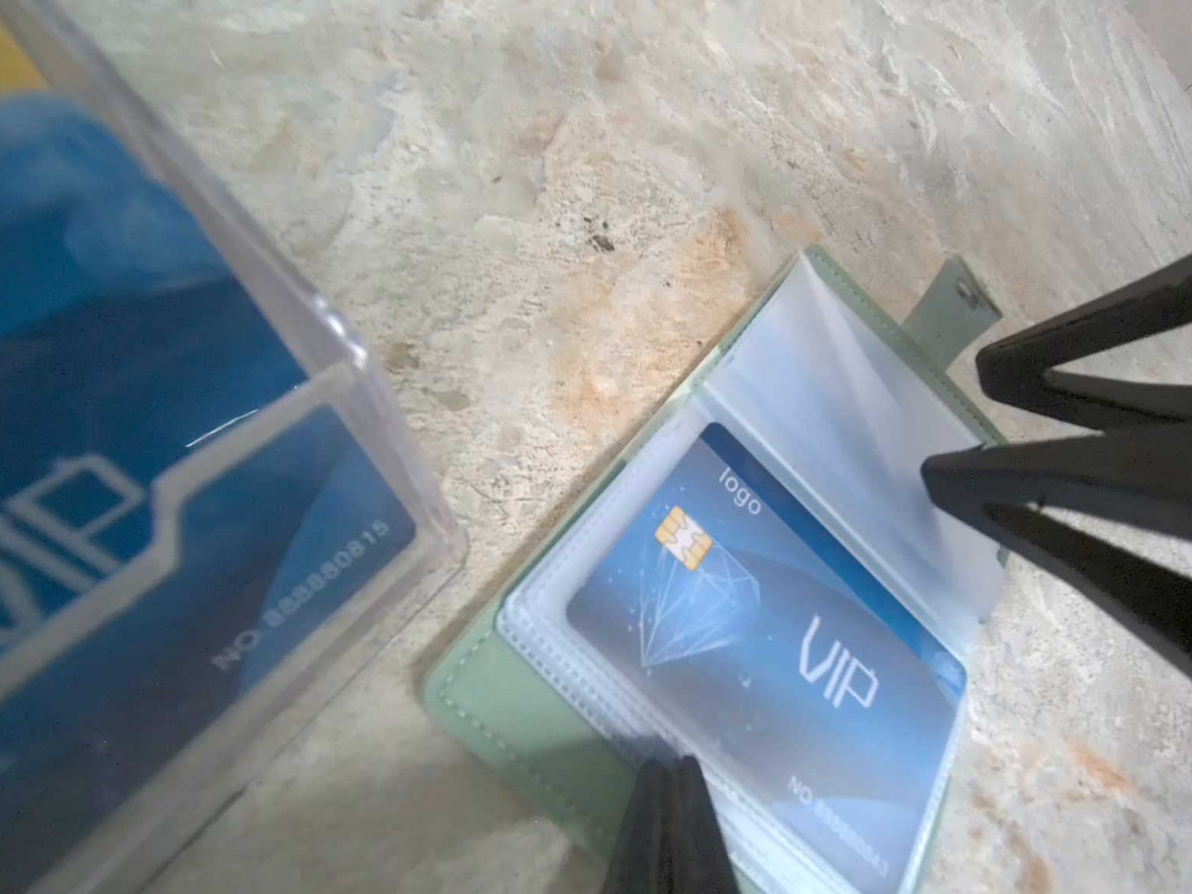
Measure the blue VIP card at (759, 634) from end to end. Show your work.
True size ≈ 8.9 cm
Opposite edges: (637, 516), (931, 802)
Size in the image = √((931 - 637)² + (802 - 516)²) = 410 px
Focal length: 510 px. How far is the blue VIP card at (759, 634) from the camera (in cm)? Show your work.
Distance from the camera = focal length · true size / size in the image = 510 · 8.9 / 410 = 11.1 cm
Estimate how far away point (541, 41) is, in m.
0.153
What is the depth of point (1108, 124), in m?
0.331
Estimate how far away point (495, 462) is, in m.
0.108
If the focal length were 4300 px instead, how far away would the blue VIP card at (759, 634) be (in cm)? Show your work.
Distance from the camera = focal length · true size / size in the image = 4300 · 8.9 / 410 = 93.3 cm
